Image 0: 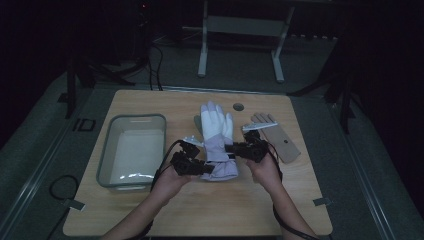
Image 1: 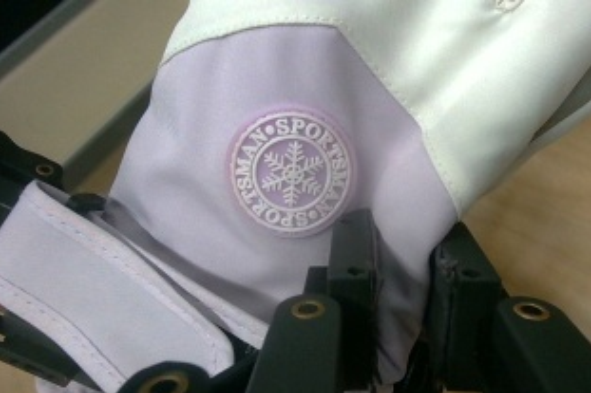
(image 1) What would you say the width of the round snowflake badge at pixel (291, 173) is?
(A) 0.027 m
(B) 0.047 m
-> (A) 0.027 m
